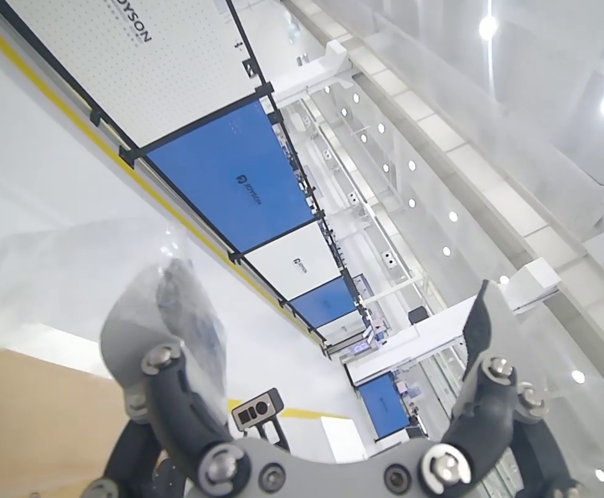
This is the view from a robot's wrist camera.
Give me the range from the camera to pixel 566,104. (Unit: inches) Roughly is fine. 140
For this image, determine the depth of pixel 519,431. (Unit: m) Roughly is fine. 0.07
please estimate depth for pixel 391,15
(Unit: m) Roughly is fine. 5.69
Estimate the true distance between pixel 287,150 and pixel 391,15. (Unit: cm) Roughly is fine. 514
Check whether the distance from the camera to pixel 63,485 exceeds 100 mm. Yep
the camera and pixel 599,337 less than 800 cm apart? Yep
